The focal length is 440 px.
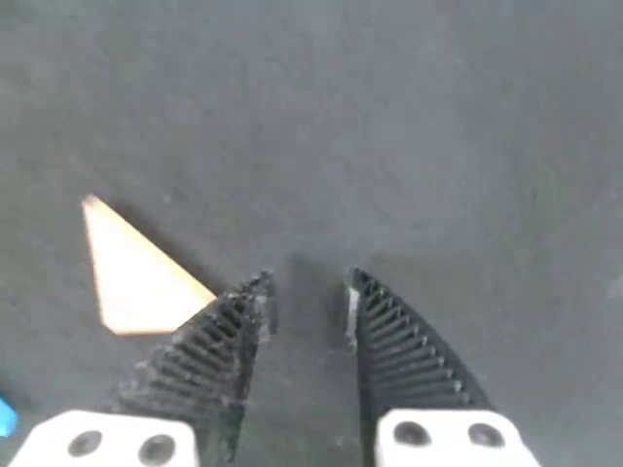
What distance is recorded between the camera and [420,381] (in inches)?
3.51

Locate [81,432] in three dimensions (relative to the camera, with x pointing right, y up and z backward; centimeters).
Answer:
(-3.8, -3.4, -7.4)

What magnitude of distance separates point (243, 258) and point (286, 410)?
2.39 inches

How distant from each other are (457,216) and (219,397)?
0.098 meters

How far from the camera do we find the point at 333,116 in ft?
0.422

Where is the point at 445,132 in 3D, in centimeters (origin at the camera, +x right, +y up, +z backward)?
(4.3, 2.9, -13.7)

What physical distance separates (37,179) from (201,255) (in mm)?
48

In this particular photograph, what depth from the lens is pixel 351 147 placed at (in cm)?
13.3

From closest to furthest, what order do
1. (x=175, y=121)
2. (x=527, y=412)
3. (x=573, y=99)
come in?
(x=175, y=121) → (x=573, y=99) → (x=527, y=412)

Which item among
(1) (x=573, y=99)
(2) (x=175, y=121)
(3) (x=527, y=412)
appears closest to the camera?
(2) (x=175, y=121)

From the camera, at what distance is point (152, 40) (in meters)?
0.114

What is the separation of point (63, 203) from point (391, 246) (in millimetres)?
99

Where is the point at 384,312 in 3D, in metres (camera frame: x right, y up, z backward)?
(0.020, -0.022, -0.111)

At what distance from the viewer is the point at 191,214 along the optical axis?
12.9 centimetres

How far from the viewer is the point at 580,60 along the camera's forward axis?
0.140 m

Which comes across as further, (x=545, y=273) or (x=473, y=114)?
(x=545, y=273)

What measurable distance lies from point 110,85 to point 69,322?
2.77 inches

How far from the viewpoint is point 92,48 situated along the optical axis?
11.2cm

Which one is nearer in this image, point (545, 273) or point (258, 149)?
point (258, 149)

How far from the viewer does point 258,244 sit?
0.136 m

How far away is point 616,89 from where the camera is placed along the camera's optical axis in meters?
0.146

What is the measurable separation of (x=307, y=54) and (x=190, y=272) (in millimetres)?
72

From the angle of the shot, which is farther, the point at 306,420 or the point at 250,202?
the point at 306,420
